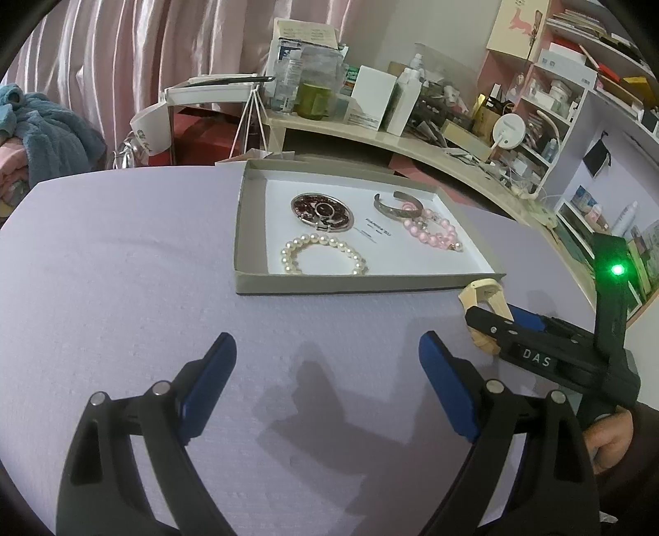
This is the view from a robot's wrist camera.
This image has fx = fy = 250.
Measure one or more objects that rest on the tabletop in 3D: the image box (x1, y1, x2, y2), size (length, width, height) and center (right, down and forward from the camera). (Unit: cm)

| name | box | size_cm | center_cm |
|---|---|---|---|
| shallow gray box | [234, 160, 505, 294] | [27.2, 19.3, 2.6] | [3.8, -5.3, 27.4] |

